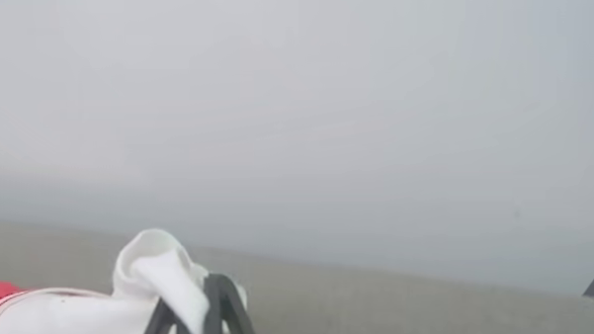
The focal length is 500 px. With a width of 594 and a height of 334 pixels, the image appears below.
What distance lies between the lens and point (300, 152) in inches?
21.52

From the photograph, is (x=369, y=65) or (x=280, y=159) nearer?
(x=369, y=65)

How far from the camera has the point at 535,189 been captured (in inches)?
21.18

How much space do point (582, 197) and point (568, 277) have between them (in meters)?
0.124

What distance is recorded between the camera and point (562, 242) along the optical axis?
580mm

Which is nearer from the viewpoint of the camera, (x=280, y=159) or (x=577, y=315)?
(x=577, y=315)

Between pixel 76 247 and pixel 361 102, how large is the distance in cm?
32.4

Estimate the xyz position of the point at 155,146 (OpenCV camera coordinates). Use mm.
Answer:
(-162, -24, 566)

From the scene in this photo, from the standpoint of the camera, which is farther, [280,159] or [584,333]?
[280,159]

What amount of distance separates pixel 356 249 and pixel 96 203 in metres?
0.345

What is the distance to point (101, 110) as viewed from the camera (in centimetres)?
53.8

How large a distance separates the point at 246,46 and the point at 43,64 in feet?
0.739

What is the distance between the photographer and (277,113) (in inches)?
20.33

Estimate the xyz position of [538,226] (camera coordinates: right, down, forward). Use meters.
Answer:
(0.245, 0.063, 0.570)

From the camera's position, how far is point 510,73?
460 millimetres

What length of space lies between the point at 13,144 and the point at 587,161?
2.043 ft

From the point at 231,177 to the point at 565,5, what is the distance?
0.341 metres

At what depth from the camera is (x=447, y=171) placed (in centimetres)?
53.8

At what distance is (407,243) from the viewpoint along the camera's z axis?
61.9 cm

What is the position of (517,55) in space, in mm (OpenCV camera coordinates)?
(172, -88, 449)

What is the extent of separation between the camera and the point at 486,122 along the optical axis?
496 mm
